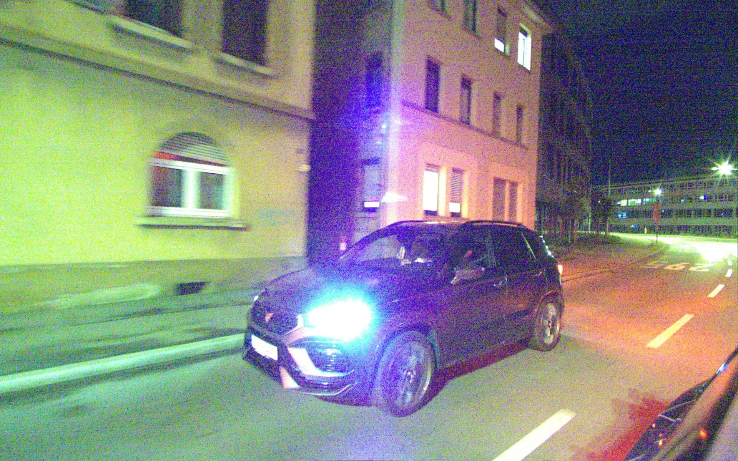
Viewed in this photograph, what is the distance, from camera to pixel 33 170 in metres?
5.59

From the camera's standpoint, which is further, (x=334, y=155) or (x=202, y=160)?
(x=334, y=155)

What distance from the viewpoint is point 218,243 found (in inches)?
294

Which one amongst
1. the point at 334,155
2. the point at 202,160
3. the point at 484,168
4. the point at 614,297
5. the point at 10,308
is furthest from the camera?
the point at 484,168

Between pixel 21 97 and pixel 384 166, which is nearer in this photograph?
pixel 21 97

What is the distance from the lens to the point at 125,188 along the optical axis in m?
6.39

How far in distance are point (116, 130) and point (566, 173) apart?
36.8m

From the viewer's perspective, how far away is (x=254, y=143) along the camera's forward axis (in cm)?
789

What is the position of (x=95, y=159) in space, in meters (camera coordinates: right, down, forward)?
(-4.28, -1.02, 6.07)

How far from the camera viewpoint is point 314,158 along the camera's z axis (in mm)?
13882

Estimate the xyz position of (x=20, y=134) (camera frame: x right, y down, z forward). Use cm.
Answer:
(-493, -127, 549)

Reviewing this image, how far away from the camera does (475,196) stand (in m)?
13.5

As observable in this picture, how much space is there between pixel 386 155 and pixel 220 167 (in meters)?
4.89

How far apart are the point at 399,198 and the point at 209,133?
5427 millimetres

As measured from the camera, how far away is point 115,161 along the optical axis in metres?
6.27

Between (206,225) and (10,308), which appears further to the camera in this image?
(206,225)

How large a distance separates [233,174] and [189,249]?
1692mm

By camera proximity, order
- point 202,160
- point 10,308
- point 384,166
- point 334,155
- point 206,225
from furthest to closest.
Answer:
1. point 334,155
2. point 384,166
3. point 202,160
4. point 206,225
5. point 10,308

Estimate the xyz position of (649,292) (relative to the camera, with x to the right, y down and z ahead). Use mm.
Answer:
(6871, 1541, 9172)

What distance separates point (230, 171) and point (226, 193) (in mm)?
452

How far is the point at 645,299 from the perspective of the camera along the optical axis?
818 centimetres

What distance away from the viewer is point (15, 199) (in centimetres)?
547

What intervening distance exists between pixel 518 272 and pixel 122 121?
6.47 m
